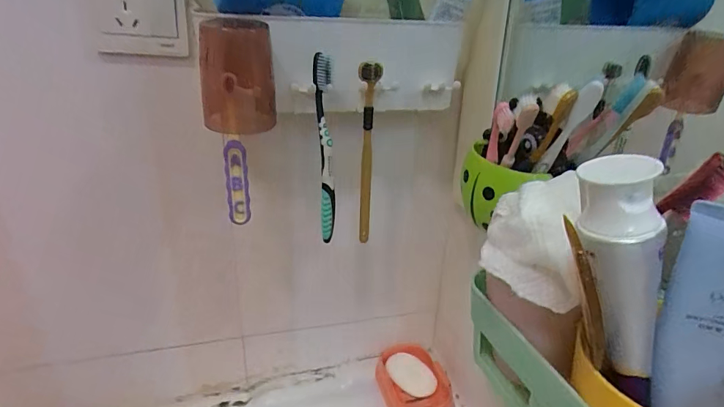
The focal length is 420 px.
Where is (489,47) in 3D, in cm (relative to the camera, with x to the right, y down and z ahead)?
(14.1, -17.4, 47.2)

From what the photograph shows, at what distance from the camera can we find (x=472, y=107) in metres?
0.527

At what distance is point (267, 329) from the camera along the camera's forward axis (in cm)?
59.0

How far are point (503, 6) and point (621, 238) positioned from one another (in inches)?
13.09

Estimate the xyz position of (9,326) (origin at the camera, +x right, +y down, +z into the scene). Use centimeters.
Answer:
(-41.4, 14.4, 50.0)

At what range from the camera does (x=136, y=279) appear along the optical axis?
0.522m

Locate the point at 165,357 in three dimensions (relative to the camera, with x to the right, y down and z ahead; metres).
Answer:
(-0.260, 0.204, 0.562)

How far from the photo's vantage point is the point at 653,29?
473 millimetres

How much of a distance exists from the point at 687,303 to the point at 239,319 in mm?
511

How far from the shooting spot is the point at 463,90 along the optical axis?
49.8cm

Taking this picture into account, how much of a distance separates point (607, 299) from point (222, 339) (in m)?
0.510

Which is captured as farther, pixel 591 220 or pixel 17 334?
pixel 17 334

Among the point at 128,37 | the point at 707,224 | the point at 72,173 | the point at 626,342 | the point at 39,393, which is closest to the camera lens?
the point at 707,224

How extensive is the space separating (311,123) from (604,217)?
1.033 feet

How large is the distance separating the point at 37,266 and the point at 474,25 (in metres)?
0.559

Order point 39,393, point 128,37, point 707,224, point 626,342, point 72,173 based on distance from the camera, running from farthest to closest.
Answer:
1. point 39,393
2. point 72,173
3. point 128,37
4. point 626,342
5. point 707,224

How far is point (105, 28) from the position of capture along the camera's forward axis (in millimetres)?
407

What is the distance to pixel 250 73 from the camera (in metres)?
0.355

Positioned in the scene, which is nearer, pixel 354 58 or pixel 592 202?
pixel 592 202

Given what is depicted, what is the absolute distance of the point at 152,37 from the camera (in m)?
0.412

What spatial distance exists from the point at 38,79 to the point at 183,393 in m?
0.432

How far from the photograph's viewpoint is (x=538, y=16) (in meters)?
0.414

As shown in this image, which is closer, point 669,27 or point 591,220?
point 591,220
